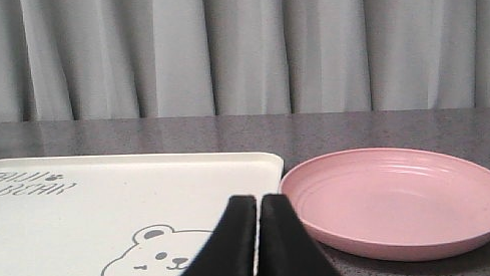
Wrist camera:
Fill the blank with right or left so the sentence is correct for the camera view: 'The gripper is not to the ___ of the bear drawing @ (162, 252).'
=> left
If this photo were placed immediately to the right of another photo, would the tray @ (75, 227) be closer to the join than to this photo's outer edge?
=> yes
